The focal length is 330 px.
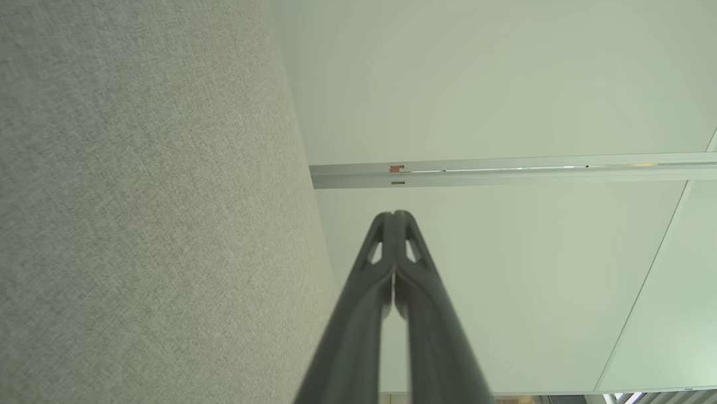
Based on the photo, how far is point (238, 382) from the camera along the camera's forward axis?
0.282 metres

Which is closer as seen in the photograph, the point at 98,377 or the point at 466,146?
the point at 98,377

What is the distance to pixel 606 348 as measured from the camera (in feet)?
3.327

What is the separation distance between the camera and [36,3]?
5.35 inches

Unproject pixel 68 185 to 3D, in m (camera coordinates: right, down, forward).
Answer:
(-0.132, -0.008, 0.152)

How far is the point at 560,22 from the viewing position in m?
0.578

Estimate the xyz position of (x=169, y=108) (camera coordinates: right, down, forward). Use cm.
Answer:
(-11.9, -5.9, 21.0)

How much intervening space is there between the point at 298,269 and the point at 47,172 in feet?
1.007

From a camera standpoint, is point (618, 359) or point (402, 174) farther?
point (618, 359)

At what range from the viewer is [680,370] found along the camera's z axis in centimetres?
99.2

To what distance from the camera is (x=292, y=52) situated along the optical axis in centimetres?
69.2

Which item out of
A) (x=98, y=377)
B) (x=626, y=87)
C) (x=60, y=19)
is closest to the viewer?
(x=60, y=19)

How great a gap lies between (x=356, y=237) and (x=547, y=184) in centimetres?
51.4

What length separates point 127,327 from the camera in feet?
0.597

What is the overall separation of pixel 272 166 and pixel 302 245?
13.5 centimetres

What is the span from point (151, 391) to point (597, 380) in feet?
4.735

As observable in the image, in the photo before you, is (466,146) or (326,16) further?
(466,146)

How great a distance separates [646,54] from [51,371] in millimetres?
898

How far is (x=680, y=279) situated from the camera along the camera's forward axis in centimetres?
81.9

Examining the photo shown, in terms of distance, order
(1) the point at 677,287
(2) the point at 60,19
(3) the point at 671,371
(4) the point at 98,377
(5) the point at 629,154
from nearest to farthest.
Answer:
(2) the point at 60,19 < (4) the point at 98,377 < (5) the point at 629,154 < (1) the point at 677,287 < (3) the point at 671,371

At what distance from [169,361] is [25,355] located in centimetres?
8.5

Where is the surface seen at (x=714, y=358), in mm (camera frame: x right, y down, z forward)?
(1195, 530, 941)

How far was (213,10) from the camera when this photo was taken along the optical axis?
258mm
